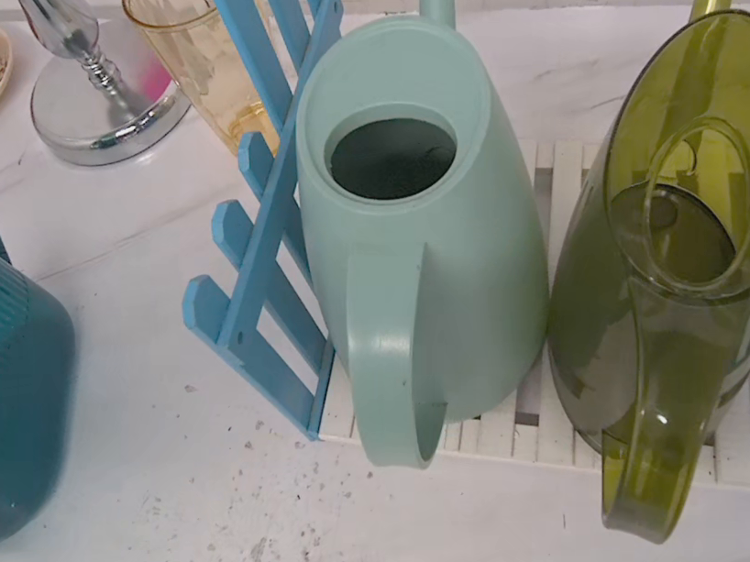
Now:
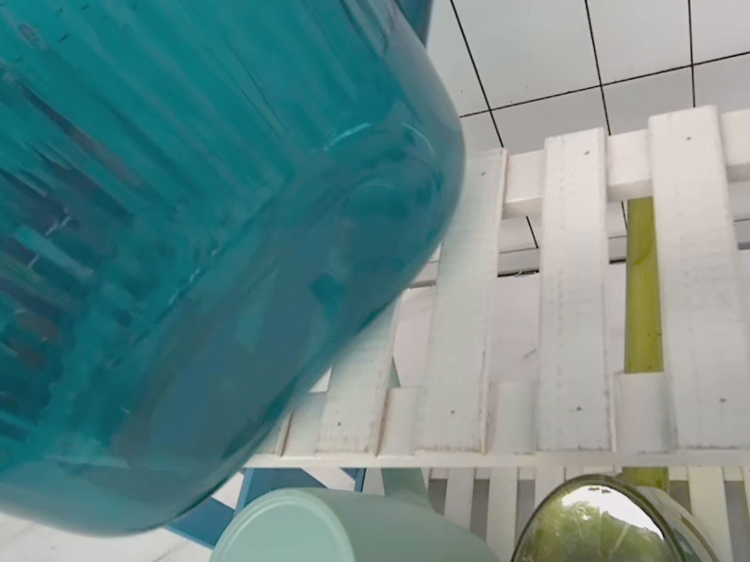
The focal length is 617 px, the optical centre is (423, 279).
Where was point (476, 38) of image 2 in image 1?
out of view
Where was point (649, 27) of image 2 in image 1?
out of view
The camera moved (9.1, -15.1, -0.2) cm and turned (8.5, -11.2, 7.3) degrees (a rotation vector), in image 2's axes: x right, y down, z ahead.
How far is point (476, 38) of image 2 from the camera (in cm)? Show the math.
Same point in image 1: out of view, so can't triangulate
Depth ≈ 41.6 cm
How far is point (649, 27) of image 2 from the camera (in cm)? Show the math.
Same point in image 1: out of view, so can't triangulate
Depth ≈ 39.0 cm
